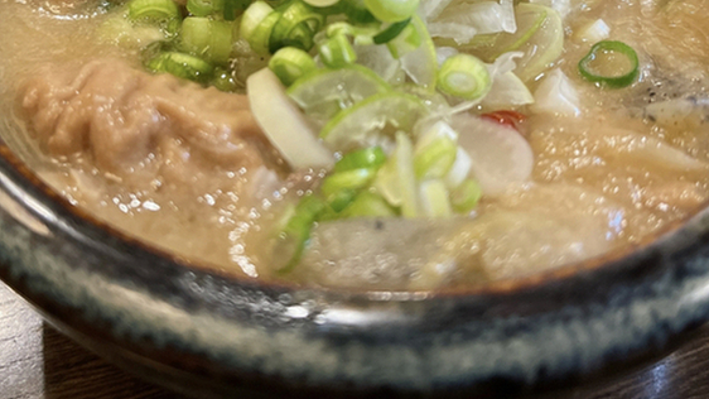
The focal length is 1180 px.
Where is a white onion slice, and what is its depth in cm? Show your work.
Pixel: (285, 123)
Edges: (251, 73), (318, 168)
Apparent size = √((318 - 251)² + (168 - 73)²) = 116 px
Real size ≈ 1.9 cm
Distance from the camera = focal length · real size / apparent size = 1180 · 1.9 / 116 = 19.3 cm
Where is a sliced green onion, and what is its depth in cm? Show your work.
Pixel: (372, 120)
Edges: (321, 138), (424, 102)
Apparent size = √((424 - 321)² + (138 - 102)²) = 109 px
Real size ≈ 1.8 cm
Distance from the camera = focal length · real size / apparent size = 1180 · 1.8 / 109 = 19.5 cm
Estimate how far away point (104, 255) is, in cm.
16.2
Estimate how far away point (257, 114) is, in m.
0.196
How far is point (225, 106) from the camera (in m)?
0.202
